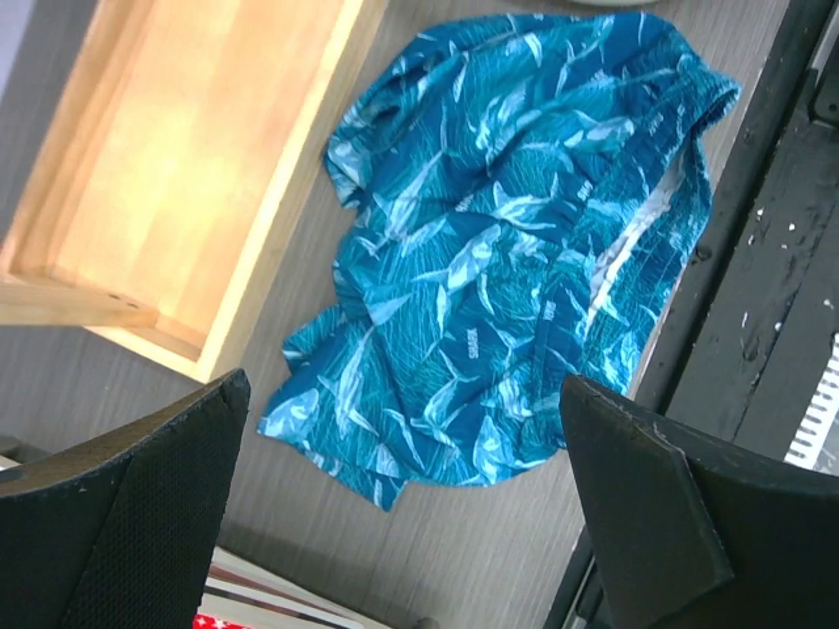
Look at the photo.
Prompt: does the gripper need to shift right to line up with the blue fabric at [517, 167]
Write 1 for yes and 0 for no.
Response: 1

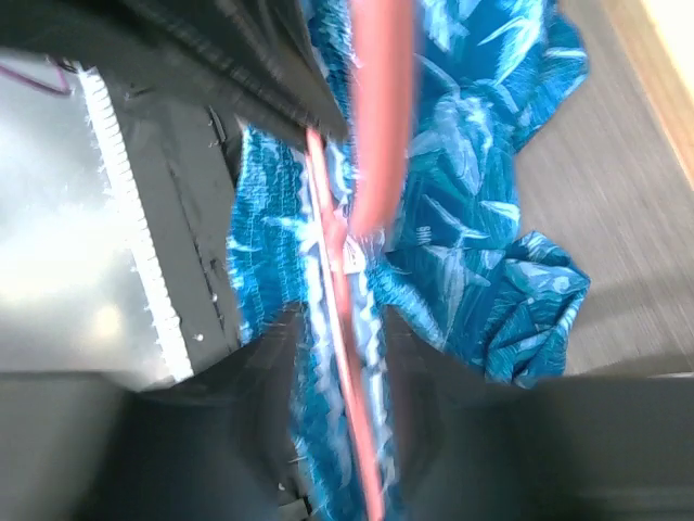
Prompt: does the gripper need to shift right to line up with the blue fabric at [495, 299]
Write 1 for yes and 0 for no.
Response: 1

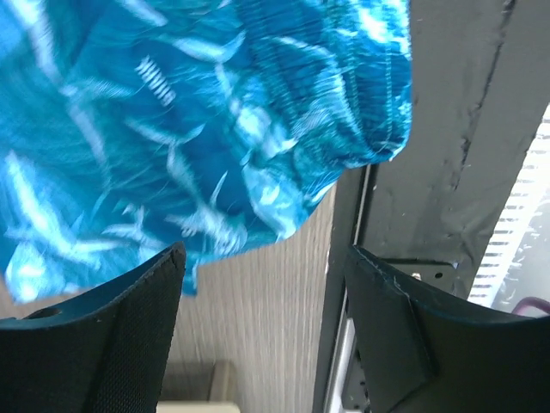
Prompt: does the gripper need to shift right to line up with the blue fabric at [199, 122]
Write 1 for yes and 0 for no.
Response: 0

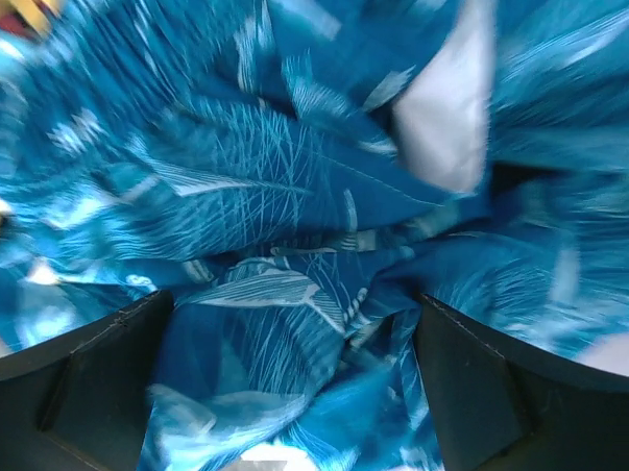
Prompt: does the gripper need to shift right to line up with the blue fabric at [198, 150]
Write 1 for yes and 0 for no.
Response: 0

